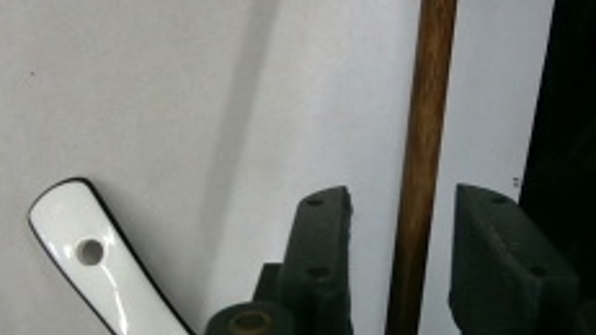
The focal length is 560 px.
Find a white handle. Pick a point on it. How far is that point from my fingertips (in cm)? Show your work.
Where the fingertips would meet: pixel (406, 225), depth: about 11.2 cm
White handle: pixel (99, 271), depth: about 13.0 cm
Ahead = object depth - fingertip depth = 13.0 - 11.2 = 1.8 cm
Right of the fingertips: about -7.0 cm
Down from the fingertips: about 1.2 cm
Total distance = sqrt(ahead^2 + right^2 + down^2) = sqrt(1.8^2 + (-7.0)^2 + 1.2^2) = 7.3 cm
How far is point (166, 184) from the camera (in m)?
0.145
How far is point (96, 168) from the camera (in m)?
0.141
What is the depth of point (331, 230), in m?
0.088
